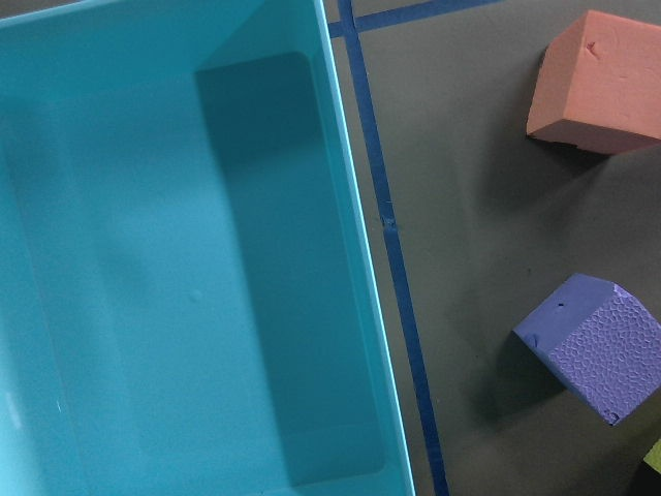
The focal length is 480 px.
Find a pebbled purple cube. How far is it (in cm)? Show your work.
Pixel: (591, 331)
Opposite edges: (562, 380), (641, 305)
Apparent span = √((641 - 562)² + (380 - 305)²) = 109 px
Real span ≈ 6.4 cm
Depth = focal length × real span / apparent span = 480 × 6.4 / 109 = 28.2 cm
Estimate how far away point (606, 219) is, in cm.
33.0
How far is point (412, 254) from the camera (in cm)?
33.5
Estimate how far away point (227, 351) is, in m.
0.343
